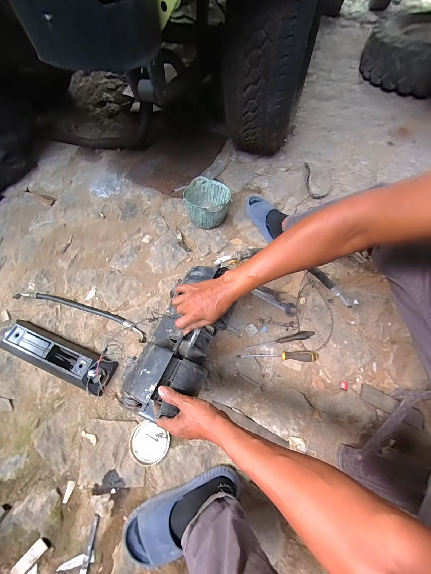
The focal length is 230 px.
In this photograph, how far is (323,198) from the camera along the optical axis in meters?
1.042

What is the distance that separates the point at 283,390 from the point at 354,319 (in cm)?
35.1

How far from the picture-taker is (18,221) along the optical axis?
0.981 meters

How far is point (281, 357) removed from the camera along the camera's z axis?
28.68 inches

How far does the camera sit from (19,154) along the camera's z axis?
1044 mm

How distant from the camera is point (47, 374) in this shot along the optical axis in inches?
27.91

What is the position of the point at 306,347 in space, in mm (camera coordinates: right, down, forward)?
(301, 199, 747)

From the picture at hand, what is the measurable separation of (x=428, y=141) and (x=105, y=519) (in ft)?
6.710

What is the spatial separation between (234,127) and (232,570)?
1.228 metres

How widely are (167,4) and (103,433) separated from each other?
1.034 meters

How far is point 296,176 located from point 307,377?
0.928 meters

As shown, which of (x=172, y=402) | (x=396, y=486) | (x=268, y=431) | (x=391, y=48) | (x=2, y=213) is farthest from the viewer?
(x=391, y=48)

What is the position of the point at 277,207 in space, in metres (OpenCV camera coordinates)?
(0.290, -0.372, 1.049)

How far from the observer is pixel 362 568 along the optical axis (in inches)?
8.65

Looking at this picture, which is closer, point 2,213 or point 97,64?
point 97,64

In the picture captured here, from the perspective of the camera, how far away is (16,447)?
62.1 cm

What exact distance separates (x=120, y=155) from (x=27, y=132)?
0.452m

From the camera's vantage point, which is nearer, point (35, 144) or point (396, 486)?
point (396, 486)

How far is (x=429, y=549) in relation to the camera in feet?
0.656

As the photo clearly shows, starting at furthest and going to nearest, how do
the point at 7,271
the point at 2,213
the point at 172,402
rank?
1. the point at 2,213
2. the point at 7,271
3. the point at 172,402

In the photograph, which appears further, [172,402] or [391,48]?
[391,48]

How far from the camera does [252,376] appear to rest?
705 millimetres

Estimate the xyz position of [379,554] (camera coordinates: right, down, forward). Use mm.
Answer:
(159, 260, 219)
